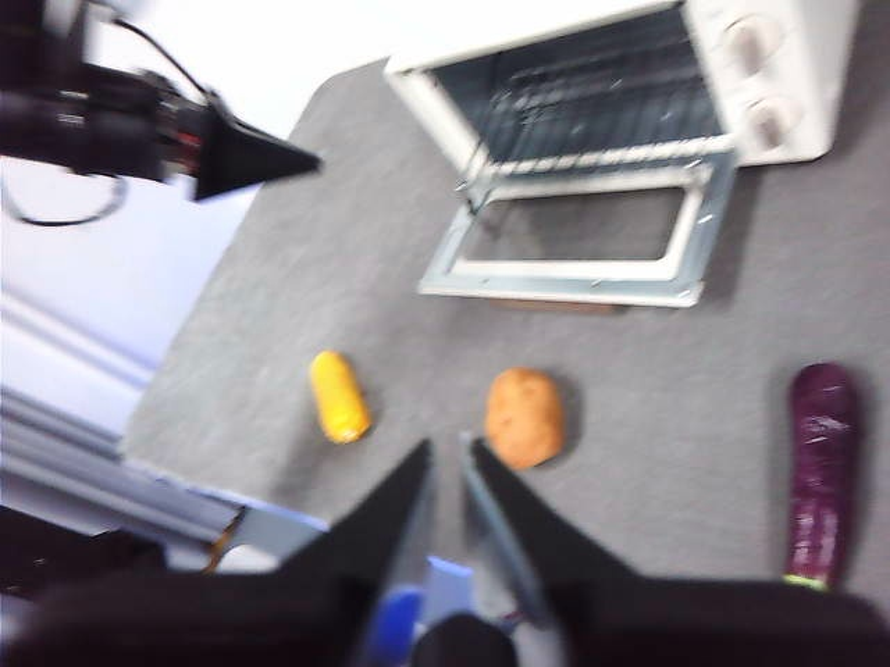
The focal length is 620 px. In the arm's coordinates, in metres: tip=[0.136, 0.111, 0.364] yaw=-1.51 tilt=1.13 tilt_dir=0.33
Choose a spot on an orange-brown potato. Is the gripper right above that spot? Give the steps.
Orange-brown potato: at (524, 417)
Spot straight below the gripper: below the image
Offset right in the image ≈ -0.101 m
Offset up in the image ≈ 0.199 m
Image right, in the arm's axes = (cos(yaw), sin(yaw)) = (cos(-1.51), sin(-1.51)) = (0.061, -0.998)
Image up, in the arm's axes = (-sin(yaw), cos(yaw)) = (0.998, 0.061)
Move = offset right * image right + offset up * image up = -0.101 * (0.061, -0.998) + 0.199 * (0.998, 0.061) = (0.192, 0.113) m
Target = tip + move = (0.136, 0.111) + (0.192, 0.113) = (0.328, 0.224) m
Length of the move = sqrt(0.192^2 + 0.113^2) = 0.223 m
Lined up (within 0.02 m)? 0.223 >= 0.02, so no
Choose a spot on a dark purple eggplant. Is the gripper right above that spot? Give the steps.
Dark purple eggplant: at (819, 464)
Spot straight below the gripper: below the image
Offset right in the image ≈ 0.085 m
Offset up in the image ≈ 0.117 m
Image right, in the arm's axes = (cos(yaw), sin(yaw)) = (cos(-1.51), sin(-1.51)) = (0.061, -0.998)
Image up, in the arm's axes = (-sin(yaw), cos(yaw)) = (0.998, 0.061)
Move = offset right * image right + offset up * image up = 0.085 * (0.061, -0.998) + 0.117 * (0.998, 0.061) = (0.122, -0.078) m
Target = tip + move = (0.136, 0.111) + (0.122, -0.078) = (0.258, 0.033) m
Length of the move = sqrt(0.122^2 + (-0.078)^2) = 0.145 m
Lined up (within 0.02 m)? 0.145 >= 0.02, so no
